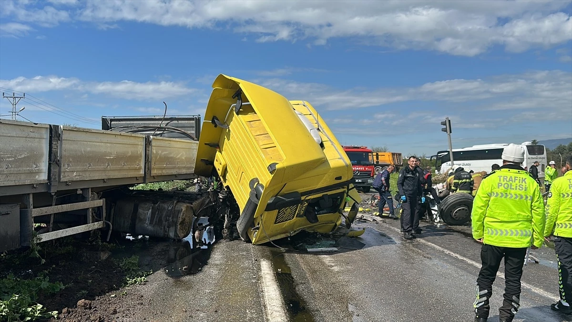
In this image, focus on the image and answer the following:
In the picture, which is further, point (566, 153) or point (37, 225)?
point (566, 153)

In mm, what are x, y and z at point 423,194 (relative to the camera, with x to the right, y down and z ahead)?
(3286, 795, 9344)

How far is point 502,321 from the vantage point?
11.8 ft

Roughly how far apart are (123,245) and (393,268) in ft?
14.9

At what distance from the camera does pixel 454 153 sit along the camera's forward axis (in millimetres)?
30375

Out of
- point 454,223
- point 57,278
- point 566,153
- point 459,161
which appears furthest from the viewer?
point 566,153

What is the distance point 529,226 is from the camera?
11.9 feet

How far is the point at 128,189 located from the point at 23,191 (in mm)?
3333

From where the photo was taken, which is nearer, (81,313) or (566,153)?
(81,313)

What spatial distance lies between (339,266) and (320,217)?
4.68 feet

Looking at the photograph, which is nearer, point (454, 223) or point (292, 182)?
point (292, 182)

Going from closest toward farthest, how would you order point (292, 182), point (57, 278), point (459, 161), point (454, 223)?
point (57, 278)
point (292, 182)
point (454, 223)
point (459, 161)

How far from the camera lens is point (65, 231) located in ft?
15.4

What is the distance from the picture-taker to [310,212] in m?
6.66

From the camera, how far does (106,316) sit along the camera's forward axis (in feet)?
12.1

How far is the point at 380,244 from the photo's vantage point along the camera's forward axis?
23.8 feet

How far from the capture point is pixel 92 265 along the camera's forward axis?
525 centimetres

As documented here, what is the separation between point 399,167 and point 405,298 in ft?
136

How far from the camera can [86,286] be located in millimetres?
4406

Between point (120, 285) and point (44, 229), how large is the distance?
1.14 meters

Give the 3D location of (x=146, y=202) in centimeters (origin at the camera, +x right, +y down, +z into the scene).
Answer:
(-249, 73, 699)

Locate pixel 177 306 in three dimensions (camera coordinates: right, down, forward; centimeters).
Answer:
(-112, 149, 404)

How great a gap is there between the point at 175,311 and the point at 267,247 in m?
2.93
